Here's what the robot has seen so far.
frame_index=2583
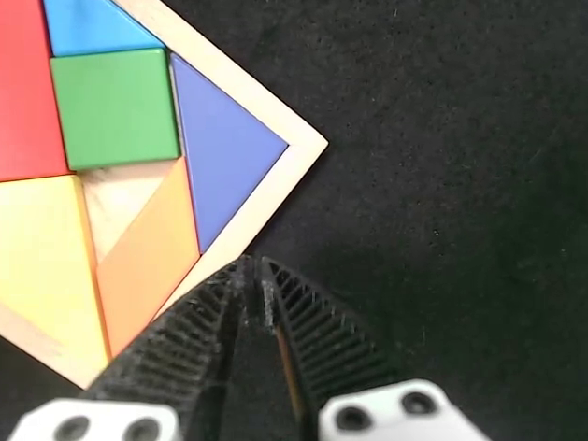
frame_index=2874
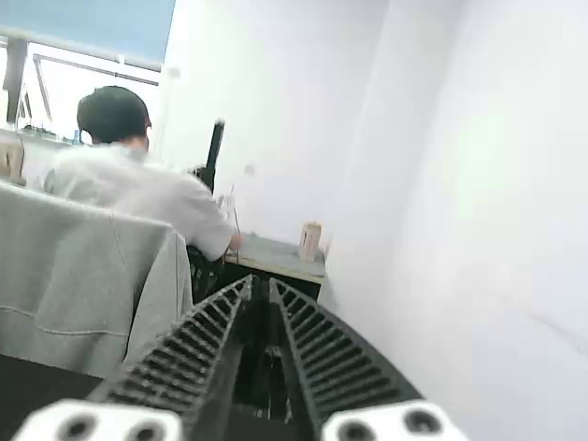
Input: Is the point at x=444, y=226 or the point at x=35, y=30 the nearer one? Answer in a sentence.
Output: Out of the point at x=444, y=226 and the point at x=35, y=30, closest to the camera is the point at x=444, y=226.
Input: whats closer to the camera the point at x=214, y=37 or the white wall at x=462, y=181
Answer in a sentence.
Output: Depth-wise, of the point at x=214, y=37 and the white wall at x=462, y=181, the nearer is the white wall at x=462, y=181.
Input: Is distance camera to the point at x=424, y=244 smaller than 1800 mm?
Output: yes
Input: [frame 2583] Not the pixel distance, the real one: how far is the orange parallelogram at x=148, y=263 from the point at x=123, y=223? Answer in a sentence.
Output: Taking depth into account, the orange parallelogram at x=148, y=263 and the point at x=123, y=223 are 16 mm apart.
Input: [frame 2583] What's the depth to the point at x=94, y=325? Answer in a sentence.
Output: The point at x=94, y=325 is at a depth of 150 mm.
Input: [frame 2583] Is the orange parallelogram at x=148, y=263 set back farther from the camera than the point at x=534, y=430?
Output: no
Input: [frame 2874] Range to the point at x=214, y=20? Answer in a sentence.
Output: The depth of the point at x=214, y=20 is 2802 mm.
